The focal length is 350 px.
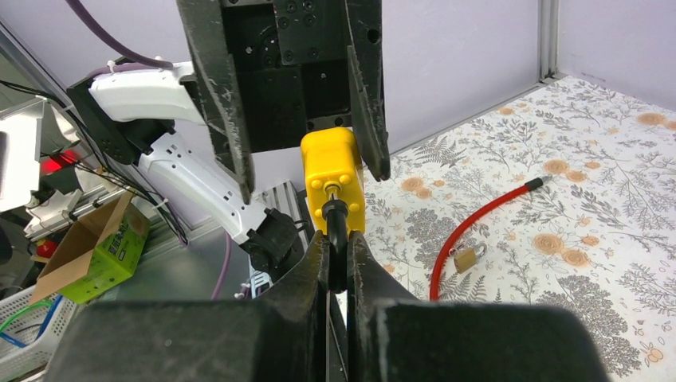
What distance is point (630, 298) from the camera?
431mm

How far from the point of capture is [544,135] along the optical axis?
2.290 feet

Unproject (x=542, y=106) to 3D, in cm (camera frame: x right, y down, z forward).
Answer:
(45.3, -20.0, 77.0)

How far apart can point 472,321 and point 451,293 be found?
529 mm

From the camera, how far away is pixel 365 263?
102 mm

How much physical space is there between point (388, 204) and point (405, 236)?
0.10 meters

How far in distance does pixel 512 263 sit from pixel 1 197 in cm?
83.6

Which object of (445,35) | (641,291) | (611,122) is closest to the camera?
(641,291)

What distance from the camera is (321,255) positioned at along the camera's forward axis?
110mm

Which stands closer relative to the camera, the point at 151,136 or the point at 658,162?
the point at 151,136

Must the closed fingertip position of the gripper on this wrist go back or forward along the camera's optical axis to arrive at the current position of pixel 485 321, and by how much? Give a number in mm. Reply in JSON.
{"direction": "back", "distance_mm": 116}

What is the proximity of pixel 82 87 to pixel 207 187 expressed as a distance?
7.63 inches

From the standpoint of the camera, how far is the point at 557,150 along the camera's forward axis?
0.66 meters

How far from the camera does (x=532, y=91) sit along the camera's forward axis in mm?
831

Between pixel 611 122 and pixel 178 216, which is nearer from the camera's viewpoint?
pixel 611 122

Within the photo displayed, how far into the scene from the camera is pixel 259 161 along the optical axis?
853 millimetres

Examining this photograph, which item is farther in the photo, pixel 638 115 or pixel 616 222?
pixel 638 115

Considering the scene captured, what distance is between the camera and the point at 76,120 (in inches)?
25.34

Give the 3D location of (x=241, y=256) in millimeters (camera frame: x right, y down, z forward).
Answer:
(-215, 133, 740)

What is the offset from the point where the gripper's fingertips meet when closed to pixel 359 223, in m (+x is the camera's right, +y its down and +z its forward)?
(0.010, -0.005, 0.015)

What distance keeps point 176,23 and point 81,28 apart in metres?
0.16

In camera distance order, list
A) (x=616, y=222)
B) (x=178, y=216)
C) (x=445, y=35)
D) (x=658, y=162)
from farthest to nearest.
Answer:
(x=178, y=216), (x=445, y=35), (x=658, y=162), (x=616, y=222)

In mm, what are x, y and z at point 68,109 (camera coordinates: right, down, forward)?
(-514, -161, 641)

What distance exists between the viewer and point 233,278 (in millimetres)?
698

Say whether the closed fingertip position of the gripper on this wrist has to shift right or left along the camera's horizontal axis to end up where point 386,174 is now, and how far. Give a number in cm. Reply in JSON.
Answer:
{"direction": "right", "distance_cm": 2.2}

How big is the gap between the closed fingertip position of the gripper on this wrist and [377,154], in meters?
0.04

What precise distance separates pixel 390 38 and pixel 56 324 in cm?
103.1
